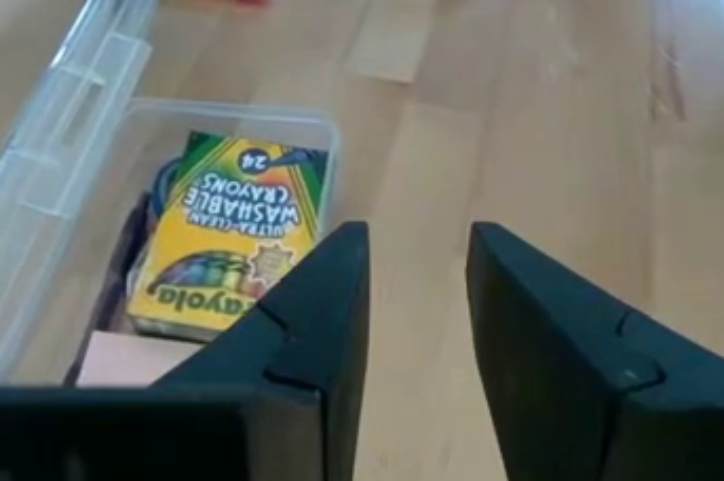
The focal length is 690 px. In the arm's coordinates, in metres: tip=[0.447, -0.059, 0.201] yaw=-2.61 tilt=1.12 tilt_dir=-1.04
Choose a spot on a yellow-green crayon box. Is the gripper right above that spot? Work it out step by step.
Yellow-green crayon box: pixel (226, 228)
Going straight down, the gripper lands: below the picture
Offset right in the picture ~ -0.067 m
Offset up in the picture ~ 0.125 m
Picture right, in the arm's axes = (cos(yaw), sin(yaw)) = (cos(-2.61), sin(-2.61)) = (-0.862, -0.507)
Picture up, in the arm's axes = (-sin(yaw), cos(yaw)) = (0.507, -0.862)
Move = offset right * picture right + offset up * picture up = -0.067 * (-0.862, -0.507) + 0.125 * (0.507, -0.862) = (0.121, -0.074) m
New position = tip + move = (0.447, -0.059) + (0.121, -0.074) = (0.568, -0.133) m
Length of the move = sqrt(0.121**2 + (-0.074)**2) = 0.142 m
Lined up (within 0.02 m)? 0.142 >= 0.02, so no
